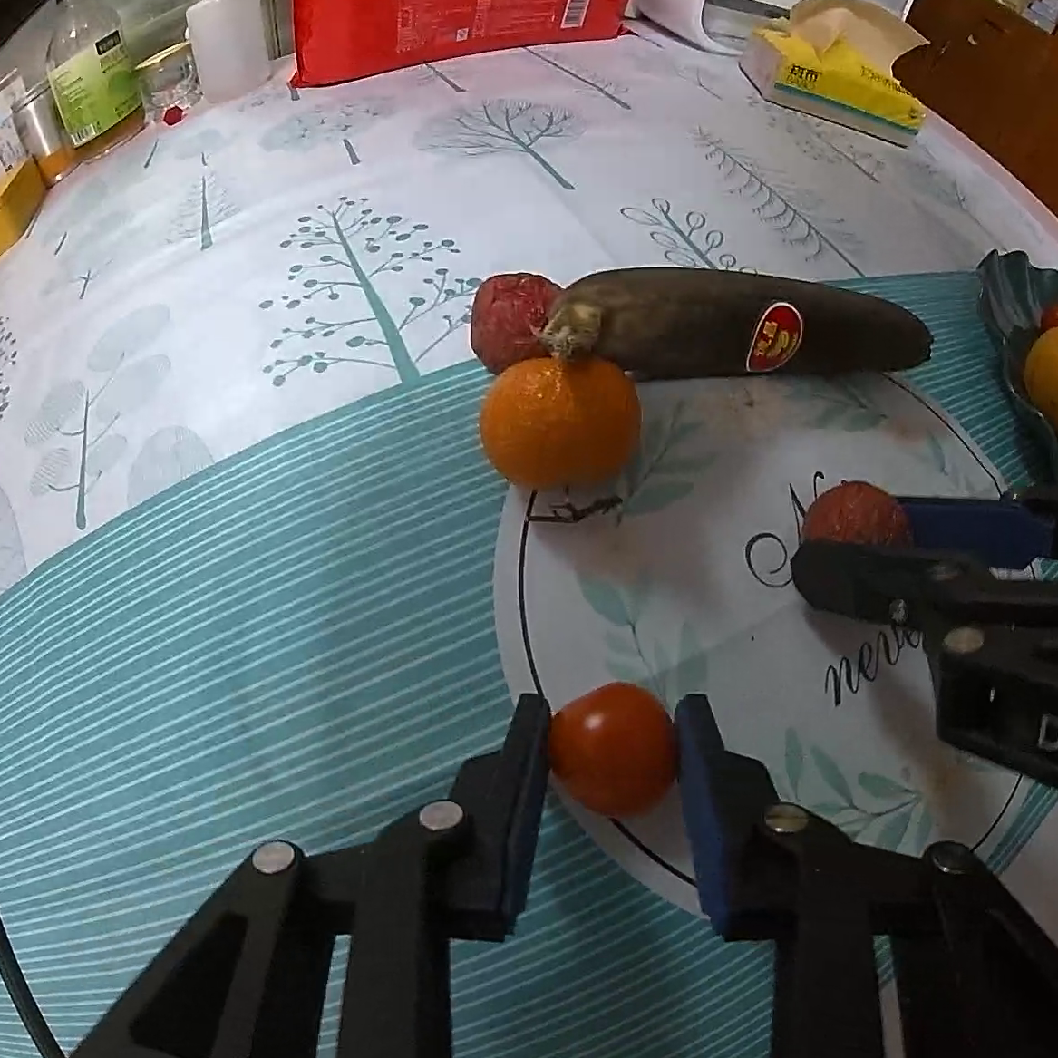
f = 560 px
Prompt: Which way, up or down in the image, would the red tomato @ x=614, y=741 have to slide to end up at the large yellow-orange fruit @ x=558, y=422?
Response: up

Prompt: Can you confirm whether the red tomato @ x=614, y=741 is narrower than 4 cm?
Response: yep

